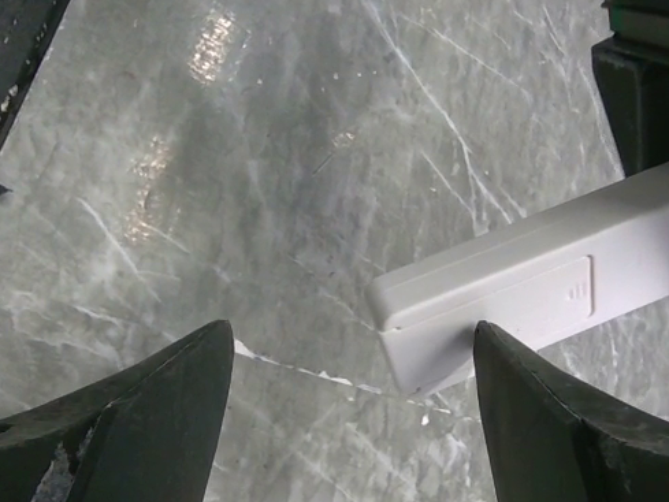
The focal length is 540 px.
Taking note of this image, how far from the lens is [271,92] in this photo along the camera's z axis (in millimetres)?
266

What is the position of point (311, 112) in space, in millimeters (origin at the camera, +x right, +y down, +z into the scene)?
(-12, -70, 278)

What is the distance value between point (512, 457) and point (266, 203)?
187 millimetres

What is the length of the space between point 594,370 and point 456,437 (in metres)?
0.17

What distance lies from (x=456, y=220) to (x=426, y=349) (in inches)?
8.07

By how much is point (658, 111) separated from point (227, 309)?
192mm

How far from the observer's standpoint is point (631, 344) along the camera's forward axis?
18.38 inches

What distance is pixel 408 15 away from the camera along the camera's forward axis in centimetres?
31.1

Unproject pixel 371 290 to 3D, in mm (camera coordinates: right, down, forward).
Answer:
(10, 11, 148)

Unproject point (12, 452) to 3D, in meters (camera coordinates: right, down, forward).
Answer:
(-0.038, 0.024, 0.066)

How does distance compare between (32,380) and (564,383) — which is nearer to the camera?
(564,383)

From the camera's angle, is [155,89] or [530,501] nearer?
[530,501]

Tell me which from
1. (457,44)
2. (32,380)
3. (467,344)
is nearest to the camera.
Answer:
(467,344)

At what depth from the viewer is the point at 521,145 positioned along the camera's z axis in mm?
371

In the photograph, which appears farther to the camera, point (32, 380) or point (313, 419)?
point (313, 419)

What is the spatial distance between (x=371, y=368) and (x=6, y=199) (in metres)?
0.19

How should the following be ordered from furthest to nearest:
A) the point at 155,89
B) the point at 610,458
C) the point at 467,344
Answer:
the point at 155,89, the point at 467,344, the point at 610,458

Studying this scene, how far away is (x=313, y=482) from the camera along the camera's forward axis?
0.29m

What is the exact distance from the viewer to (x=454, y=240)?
33.8cm

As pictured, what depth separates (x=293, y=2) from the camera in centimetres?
27.1

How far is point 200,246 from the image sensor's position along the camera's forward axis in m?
0.25

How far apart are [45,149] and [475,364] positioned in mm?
180

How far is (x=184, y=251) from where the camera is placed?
0.804 ft
